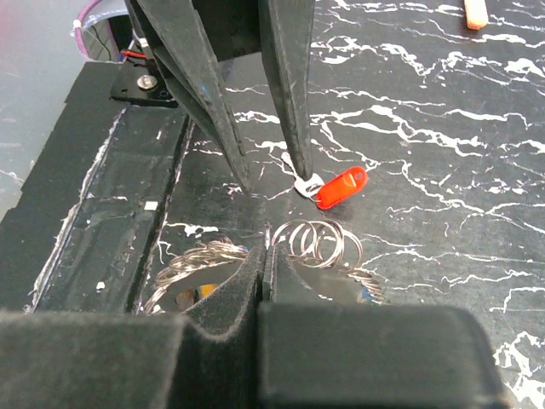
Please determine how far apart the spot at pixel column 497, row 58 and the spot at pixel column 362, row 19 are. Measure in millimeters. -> 168 mm
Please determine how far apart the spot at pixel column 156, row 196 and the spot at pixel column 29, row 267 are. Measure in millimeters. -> 106 mm
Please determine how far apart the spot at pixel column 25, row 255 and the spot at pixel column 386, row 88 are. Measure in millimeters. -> 365 mm
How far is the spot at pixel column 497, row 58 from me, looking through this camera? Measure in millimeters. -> 422 mm
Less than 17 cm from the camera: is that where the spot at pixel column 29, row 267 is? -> no
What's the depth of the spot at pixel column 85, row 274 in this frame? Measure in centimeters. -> 28.0 cm
